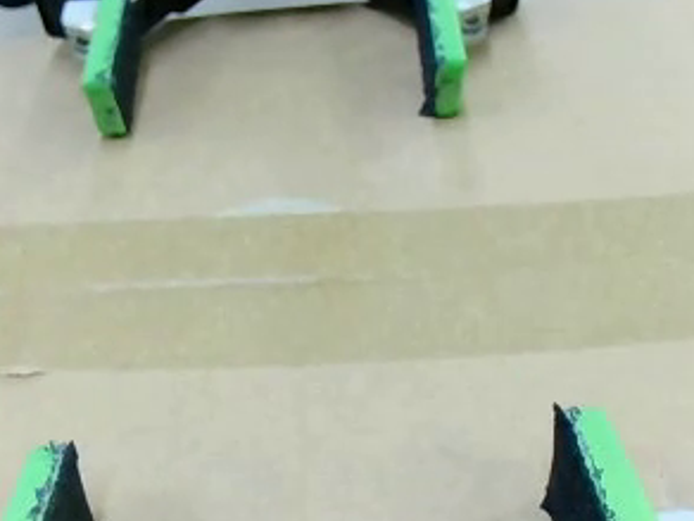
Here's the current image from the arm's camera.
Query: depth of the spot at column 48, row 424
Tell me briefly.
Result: It's roughly 154 millimeters from the lens.
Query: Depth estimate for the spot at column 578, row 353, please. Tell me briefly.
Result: Approximately 159 millimeters.
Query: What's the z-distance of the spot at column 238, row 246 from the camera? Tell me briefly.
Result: Estimated at 184 millimeters.
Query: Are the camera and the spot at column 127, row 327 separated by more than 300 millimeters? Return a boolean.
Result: false
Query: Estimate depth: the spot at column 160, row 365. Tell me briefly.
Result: Approximately 163 millimeters.
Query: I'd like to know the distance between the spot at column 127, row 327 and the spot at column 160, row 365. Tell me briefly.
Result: They're about 12 millimeters apart.
